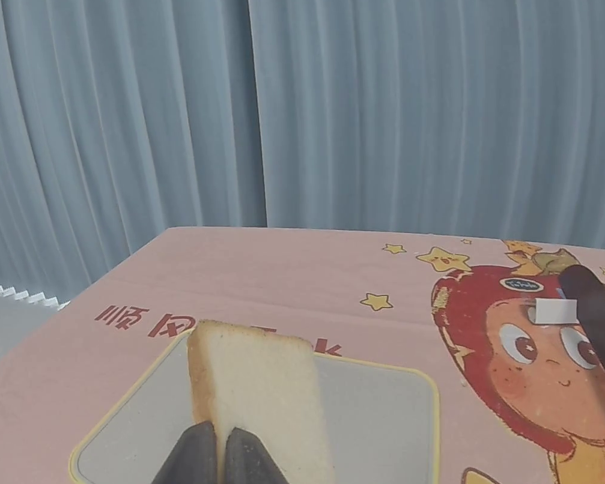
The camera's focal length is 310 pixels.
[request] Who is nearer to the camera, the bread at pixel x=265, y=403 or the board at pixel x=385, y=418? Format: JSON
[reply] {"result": "bread"}
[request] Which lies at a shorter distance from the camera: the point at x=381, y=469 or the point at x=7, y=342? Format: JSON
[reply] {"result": "point at x=381, y=469"}
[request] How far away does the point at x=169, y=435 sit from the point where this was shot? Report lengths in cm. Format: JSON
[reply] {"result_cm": 19.7}
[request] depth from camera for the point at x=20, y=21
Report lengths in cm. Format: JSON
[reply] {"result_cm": 91.1}
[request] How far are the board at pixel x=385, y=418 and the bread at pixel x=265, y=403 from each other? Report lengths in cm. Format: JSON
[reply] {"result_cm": 17.1}
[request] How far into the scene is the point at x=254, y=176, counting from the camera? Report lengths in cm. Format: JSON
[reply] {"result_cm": 108.0}
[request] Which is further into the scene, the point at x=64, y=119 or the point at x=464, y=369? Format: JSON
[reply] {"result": "point at x=64, y=119"}
